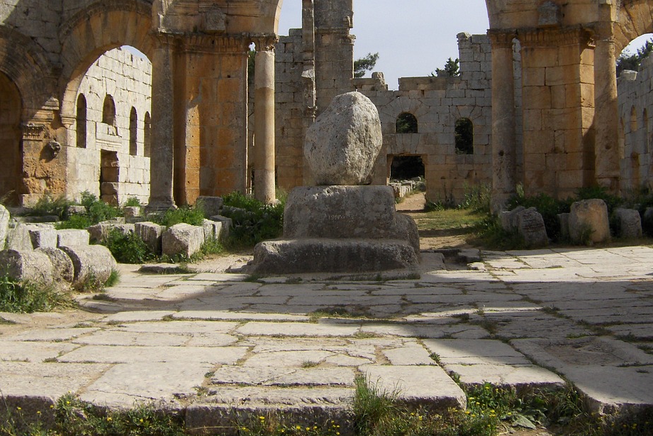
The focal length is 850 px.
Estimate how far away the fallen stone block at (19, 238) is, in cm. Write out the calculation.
Edge pixels: (19, 223), (19, 250)
Actual span ≈ 23.5 cm
Span in pixels = 250 − 223 = 27 px
Distance from the camera = focal length × actual span / span in pixels = 850 × 23.5 / 27 = 739.8 cm
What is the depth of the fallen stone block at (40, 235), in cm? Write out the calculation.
Edge pixels: (28, 233), (57, 233)
Actual span ≈ 26.8 cm
Span in pixels = 57 − 28 = 29 px
Distance from the camera = focal length × actual span / span in pixels = 850 × 26.8 / 29 = 785.5 cm
